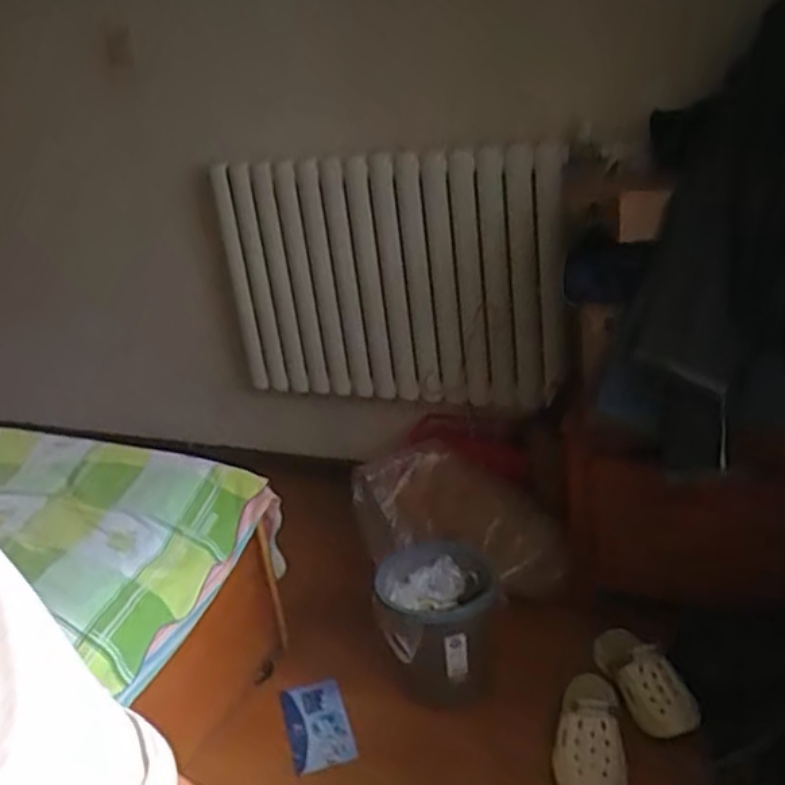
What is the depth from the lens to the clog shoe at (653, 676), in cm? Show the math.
Edges: (608, 629), (681, 736)
Physical size parallel to the image plane ≈ 25.7 cm
Size in the image = √((681 − 608)² + (736 − 629)²) = 130 px
Focal length ≈ 810 px
Depth = focal length × physical size ÷ size in the image = 810 × 25.7 ÷ 130 = 160.1 cm
